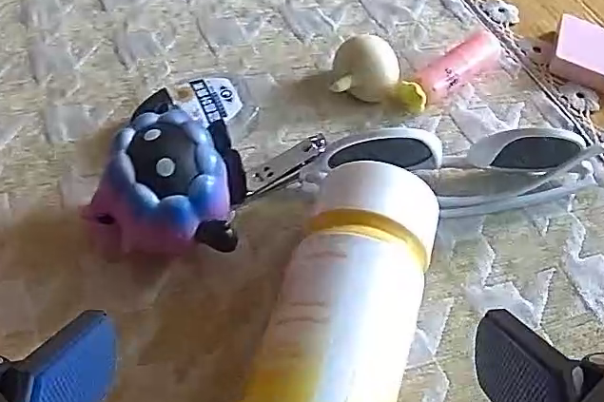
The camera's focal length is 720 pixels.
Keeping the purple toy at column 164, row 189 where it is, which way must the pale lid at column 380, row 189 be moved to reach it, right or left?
left
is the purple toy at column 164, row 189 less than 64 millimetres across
yes
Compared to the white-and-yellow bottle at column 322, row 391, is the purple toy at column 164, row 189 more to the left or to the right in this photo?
left
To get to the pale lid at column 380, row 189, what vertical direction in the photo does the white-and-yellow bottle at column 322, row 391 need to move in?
up
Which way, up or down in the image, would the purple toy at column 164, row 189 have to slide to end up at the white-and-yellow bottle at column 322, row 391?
down
